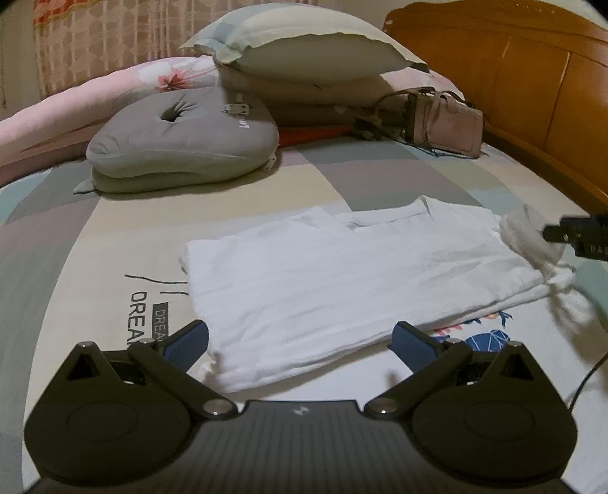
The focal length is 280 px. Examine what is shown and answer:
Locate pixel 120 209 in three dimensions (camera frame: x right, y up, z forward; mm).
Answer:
(-245, 65, 327)

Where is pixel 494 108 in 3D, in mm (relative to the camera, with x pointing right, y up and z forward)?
(686, 525, 728)

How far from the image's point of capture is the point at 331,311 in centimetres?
21.0

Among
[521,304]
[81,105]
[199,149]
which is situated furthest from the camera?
[81,105]

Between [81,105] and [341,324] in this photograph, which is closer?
[341,324]

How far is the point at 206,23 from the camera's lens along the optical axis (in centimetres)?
148.5

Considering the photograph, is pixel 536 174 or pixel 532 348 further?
pixel 536 174

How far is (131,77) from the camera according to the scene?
446 mm

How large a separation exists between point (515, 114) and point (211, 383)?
107.3 centimetres

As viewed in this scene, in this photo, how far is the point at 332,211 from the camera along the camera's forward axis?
339 millimetres

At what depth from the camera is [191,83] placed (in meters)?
0.49

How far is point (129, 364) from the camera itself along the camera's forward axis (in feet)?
0.26

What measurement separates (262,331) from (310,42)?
18.10 inches

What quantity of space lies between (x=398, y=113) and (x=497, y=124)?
0.46 meters

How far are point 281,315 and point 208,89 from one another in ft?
1.61

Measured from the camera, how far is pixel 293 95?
0.57 meters

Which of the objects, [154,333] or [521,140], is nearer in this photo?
[154,333]

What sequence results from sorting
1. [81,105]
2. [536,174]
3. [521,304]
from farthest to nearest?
[536,174], [81,105], [521,304]

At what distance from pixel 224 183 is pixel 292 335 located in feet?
0.90

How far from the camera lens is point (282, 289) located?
0.733ft

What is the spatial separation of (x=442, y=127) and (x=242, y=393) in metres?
0.69

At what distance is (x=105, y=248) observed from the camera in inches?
10.39

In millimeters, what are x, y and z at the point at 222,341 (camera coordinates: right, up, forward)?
(-53, -58, 183)
